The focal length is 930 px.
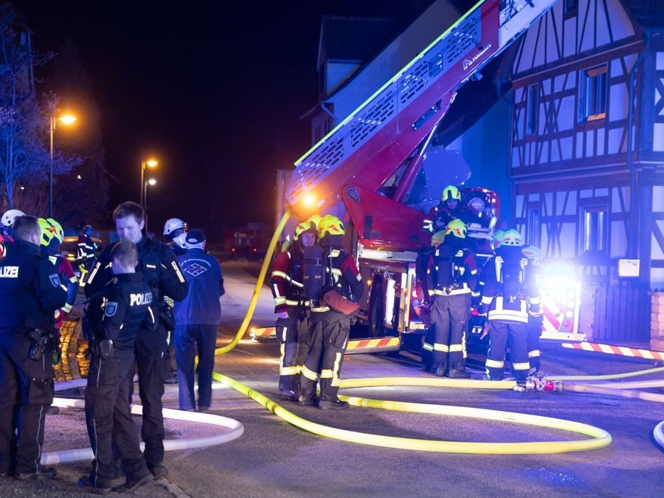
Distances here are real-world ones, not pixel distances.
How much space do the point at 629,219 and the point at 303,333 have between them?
1348 centimetres

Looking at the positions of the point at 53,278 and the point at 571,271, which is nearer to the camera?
the point at 53,278

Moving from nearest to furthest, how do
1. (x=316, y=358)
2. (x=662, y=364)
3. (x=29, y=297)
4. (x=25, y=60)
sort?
1. (x=29, y=297)
2. (x=316, y=358)
3. (x=662, y=364)
4. (x=25, y=60)

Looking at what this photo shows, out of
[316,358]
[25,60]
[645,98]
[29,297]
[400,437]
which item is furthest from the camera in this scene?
[25,60]

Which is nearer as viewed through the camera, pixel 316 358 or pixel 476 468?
pixel 476 468

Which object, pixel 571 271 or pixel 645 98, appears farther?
pixel 645 98

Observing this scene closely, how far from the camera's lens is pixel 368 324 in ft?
50.4

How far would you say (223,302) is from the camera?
24325mm

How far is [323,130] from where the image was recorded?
146 feet

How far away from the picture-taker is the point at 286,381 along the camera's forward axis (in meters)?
10.4

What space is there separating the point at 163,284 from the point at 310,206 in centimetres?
844

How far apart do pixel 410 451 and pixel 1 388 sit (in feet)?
11.0

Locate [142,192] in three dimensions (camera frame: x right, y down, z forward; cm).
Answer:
(-927, -277, 4530)

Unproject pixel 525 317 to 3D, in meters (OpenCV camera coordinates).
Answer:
(2.38, 0.84, 11.52)

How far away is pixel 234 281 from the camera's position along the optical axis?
3314cm

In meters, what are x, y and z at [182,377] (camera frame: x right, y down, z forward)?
(-1.47, 1.26, 9.14)

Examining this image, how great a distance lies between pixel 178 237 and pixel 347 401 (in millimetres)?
2490

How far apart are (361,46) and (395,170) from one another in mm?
29082

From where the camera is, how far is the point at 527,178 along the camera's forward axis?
25915 millimetres

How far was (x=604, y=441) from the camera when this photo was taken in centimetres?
803

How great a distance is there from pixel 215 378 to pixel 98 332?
5.31 m

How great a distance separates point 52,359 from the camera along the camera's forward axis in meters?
6.37

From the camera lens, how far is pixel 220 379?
11.1 meters
